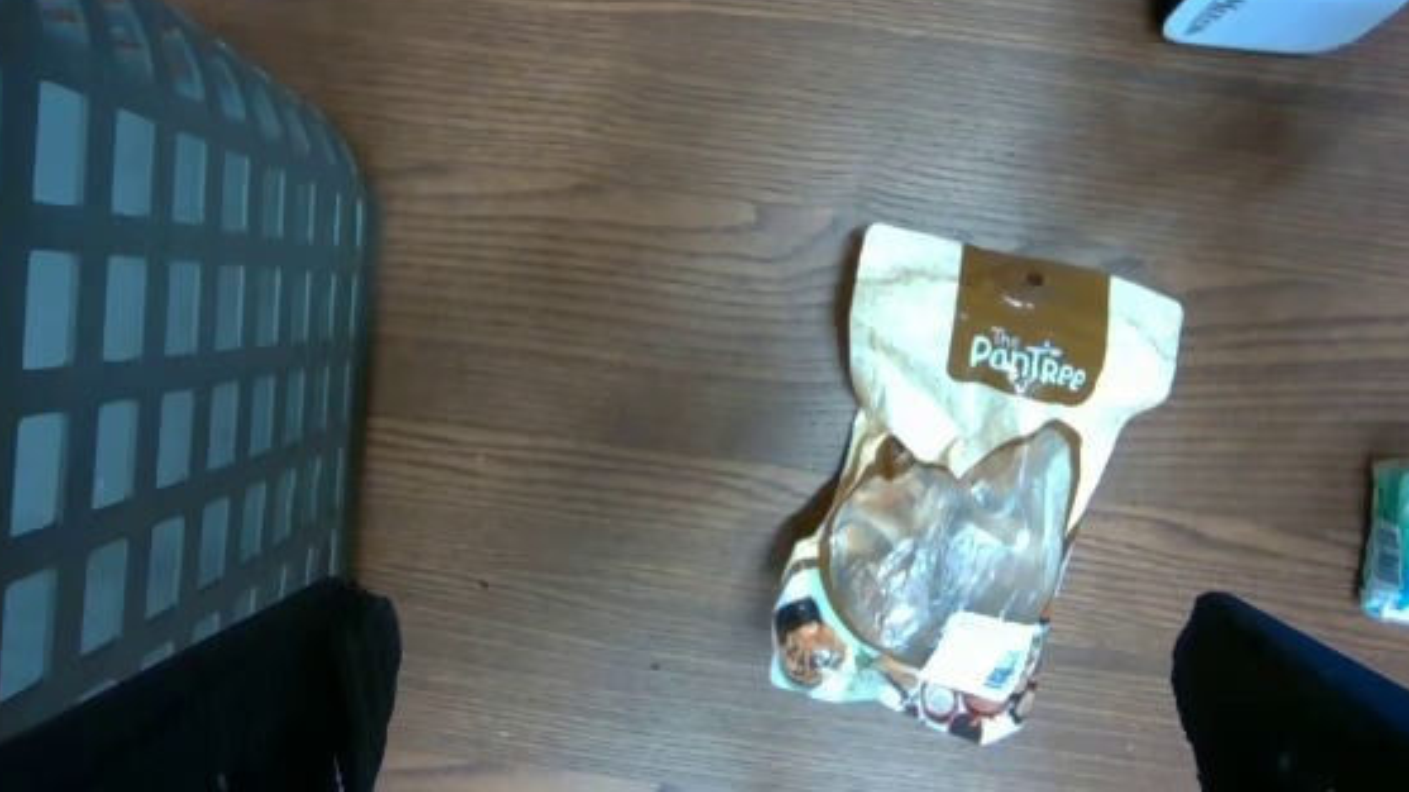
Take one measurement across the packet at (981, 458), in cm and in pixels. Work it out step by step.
Actual size ≈ 21.1 cm
Endpoints: (920, 717), (1029, 262)
Size in pixels = √((1029 - 920)² + (717 - 262)²) = 468 px
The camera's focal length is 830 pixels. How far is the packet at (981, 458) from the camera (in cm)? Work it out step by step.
Distance = focal length · actual size / size in pixels = 830 · 21.1 / 468 = 37.4 cm
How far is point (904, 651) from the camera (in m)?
0.363
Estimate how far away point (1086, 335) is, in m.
0.357
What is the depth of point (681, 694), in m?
0.399
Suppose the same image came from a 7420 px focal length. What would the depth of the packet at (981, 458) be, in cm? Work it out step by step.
Distance = focal length · actual size / size in pixels = 7420 · 21.1 / 468 = 334.5 cm
